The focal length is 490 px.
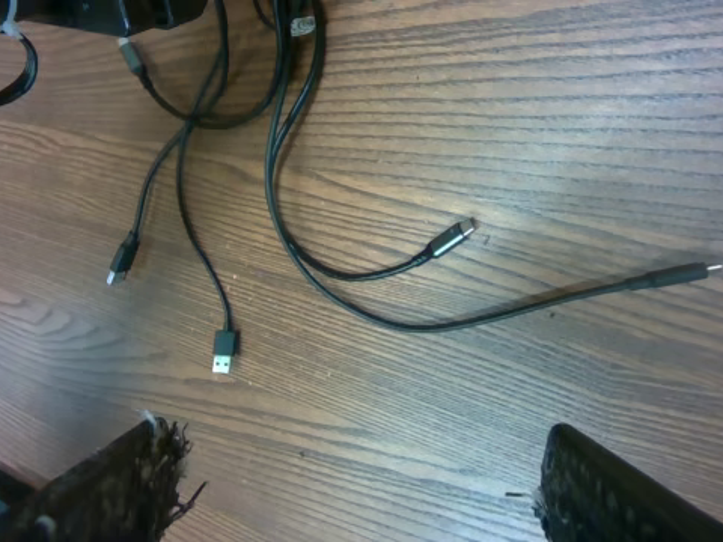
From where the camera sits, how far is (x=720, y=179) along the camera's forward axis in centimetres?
22.8

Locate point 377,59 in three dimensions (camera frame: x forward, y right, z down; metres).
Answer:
(0.289, 0.010, -0.126)

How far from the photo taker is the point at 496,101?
0.265 meters

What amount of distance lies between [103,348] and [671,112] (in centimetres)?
44.9

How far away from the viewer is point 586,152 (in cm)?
25.0

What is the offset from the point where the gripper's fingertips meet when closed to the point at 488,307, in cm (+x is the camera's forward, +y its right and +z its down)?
(18.9, 7.3, -1.3)

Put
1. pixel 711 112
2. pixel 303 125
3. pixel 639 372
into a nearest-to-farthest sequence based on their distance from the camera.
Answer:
pixel 711 112 → pixel 639 372 → pixel 303 125

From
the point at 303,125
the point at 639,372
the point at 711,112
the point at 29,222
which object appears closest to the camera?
the point at 711,112

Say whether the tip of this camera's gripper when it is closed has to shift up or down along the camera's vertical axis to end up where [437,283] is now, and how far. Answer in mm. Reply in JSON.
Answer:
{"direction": "up", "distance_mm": 27}

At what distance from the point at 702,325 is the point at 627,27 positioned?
152 millimetres

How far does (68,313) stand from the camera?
44.3 cm

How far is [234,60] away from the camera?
33.0cm

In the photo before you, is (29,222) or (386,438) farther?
(29,222)

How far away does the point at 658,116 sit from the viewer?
23.5 cm

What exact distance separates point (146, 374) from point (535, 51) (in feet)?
1.222

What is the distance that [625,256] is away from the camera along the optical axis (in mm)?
250

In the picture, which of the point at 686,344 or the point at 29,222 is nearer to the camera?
the point at 686,344

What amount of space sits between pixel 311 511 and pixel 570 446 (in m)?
0.322

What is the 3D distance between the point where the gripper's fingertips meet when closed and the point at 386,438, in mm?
243

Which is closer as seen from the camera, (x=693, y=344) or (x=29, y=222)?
(x=693, y=344)

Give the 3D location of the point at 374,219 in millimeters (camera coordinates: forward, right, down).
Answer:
(305, 8, -32)

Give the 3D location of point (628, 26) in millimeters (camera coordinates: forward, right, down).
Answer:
(235, 131, -120)

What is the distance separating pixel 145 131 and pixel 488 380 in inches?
12.06

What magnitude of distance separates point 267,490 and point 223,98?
290mm

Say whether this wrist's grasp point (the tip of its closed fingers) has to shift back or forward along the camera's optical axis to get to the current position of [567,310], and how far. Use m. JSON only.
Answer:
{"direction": "forward", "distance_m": 0.171}

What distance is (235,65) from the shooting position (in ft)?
1.084

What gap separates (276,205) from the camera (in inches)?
13.12
